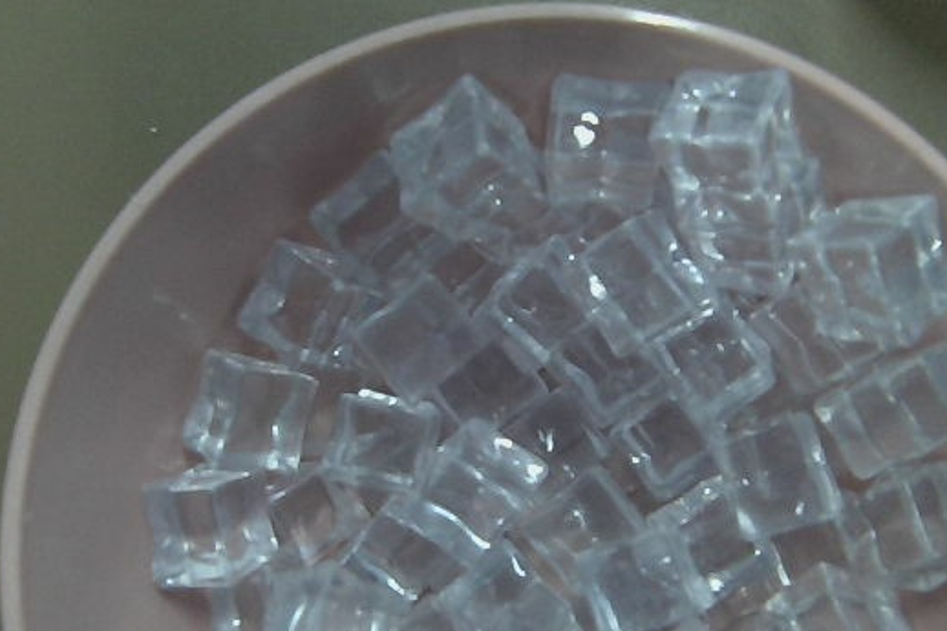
Query: gripper aperture needed for the ice near (598, 158), in millimeters? Number only.
Result: 21
Query: How far from the camera would you say the ice near (598, 158) is, in millimeters? Number only.
Result: 180
Query: So how far away from us is the settled cube near (205, 513) in this picture, in millimeters? Number only.
Result: 188
Query: Width across the settled cube near (205, 513), please. Give it in millimeters. Number only.
Result: 25
